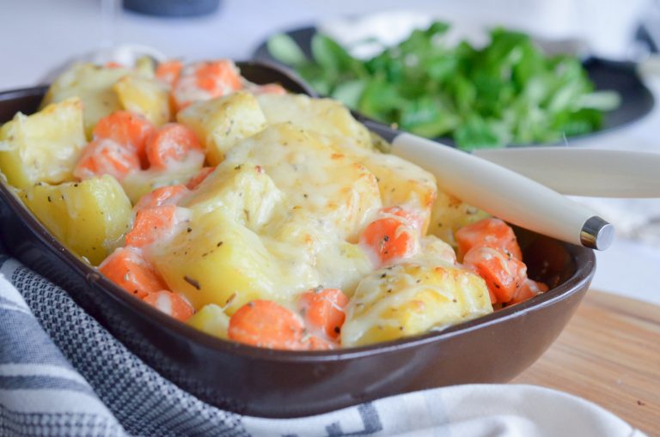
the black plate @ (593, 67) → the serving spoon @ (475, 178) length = 50.9 cm
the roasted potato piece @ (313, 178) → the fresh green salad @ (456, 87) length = 39.0 cm
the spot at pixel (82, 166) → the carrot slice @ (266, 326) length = 13.9 cm
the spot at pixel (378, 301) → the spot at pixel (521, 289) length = 7.5 cm
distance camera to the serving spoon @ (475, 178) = 50.8 cm
